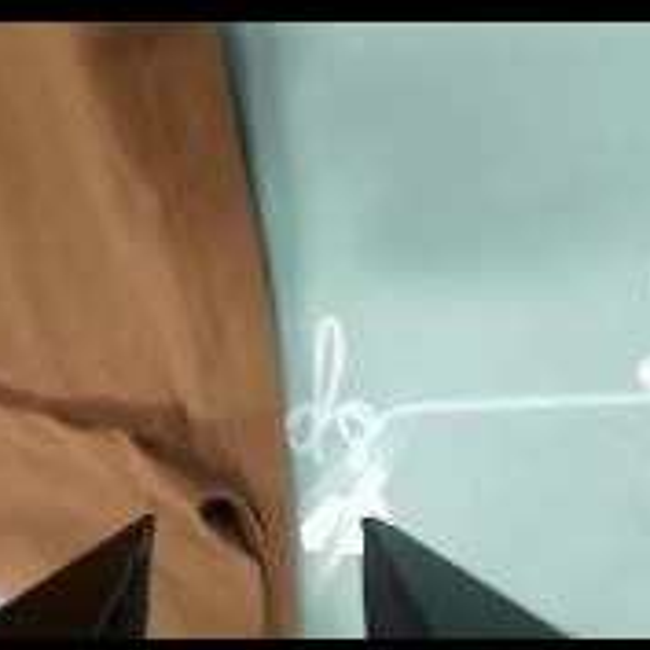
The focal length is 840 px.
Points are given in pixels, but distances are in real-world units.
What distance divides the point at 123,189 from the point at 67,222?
29 millimetres

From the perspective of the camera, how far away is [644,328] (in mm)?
191

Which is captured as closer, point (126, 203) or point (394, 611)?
point (394, 611)

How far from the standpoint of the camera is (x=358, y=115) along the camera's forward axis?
20.2cm

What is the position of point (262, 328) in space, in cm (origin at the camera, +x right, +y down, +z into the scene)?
(-1.8, 0.1, 24.0)

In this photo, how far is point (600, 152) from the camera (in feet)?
0.59

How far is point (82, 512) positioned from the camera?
0.33 metres

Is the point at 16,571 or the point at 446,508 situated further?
the point at 16,571

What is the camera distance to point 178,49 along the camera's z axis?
0.21 m

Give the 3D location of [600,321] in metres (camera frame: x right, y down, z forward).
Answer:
(0.061, -0.001, 0.195)

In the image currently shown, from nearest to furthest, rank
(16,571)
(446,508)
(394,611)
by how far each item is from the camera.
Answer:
(394,611), (446,508), (16,571)

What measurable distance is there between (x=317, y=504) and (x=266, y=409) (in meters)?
0.04

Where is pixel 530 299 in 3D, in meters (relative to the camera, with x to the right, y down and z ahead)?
(0.047, -0.006, 0.200)

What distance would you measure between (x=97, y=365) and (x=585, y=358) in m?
0.16

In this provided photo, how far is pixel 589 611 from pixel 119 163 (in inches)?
7.04

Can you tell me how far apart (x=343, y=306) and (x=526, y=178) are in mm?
59

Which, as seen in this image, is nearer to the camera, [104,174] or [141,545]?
[141,545]

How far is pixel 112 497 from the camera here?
1.010ft

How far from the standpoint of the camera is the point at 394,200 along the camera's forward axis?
206mm

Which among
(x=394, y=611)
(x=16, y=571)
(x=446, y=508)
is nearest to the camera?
(x=394, y=611)

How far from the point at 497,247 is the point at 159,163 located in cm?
9.5

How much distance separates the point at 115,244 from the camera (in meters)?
0.25

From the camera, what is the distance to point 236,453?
268mm
